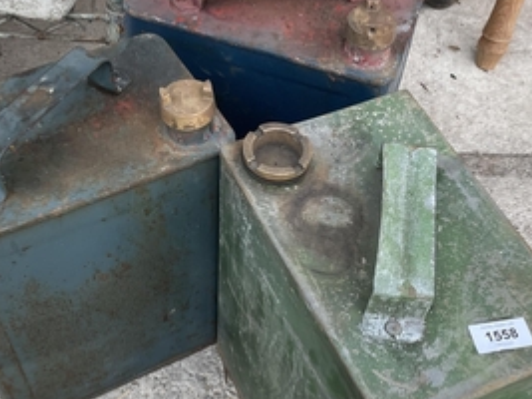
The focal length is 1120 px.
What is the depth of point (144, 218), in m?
0.89
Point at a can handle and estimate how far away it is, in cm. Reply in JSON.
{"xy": [405, 246], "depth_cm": 76.4}
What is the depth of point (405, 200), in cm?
78.6
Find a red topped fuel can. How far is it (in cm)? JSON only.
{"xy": [275, 22], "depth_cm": 94.1}
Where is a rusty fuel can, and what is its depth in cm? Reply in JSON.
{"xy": [381, 320], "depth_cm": 75.6}
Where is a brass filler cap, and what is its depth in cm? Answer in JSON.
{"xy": [277, 152], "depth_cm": 84.3}
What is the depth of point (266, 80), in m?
0.95
